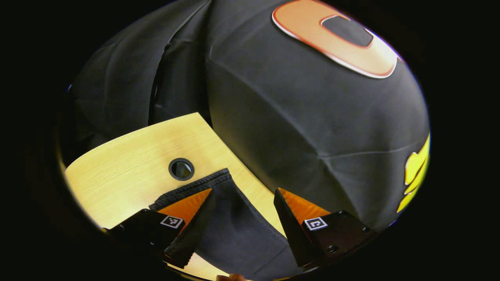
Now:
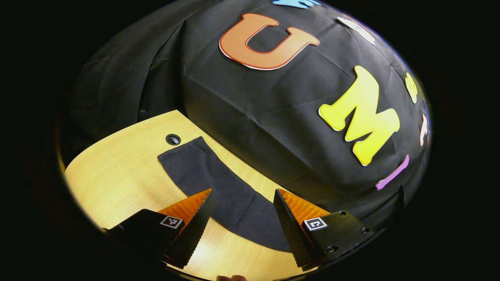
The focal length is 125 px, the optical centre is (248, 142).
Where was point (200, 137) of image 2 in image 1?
[226, 168]
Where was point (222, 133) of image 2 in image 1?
[264, 165]
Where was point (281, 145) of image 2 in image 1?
[346, 200]
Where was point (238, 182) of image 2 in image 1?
[269, 237]
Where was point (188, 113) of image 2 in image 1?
[212, 119]
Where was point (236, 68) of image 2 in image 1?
[309, 55]
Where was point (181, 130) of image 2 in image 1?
[201, 150]
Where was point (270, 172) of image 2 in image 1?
hidden
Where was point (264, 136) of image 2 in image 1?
[330, 186]
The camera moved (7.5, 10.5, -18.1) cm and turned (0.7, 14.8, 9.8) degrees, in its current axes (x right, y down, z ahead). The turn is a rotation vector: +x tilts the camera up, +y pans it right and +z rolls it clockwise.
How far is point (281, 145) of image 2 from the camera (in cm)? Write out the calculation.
Match in image 1: (346, 200)
Lens distortion: too large to triangulate
Depth by eye ≈ 41.8 cm
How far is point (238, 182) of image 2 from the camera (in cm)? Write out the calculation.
Match in image 1: (269, 237)
Lens distortion: too large to triangulate
Depth by eye ≈ 41.0 cm
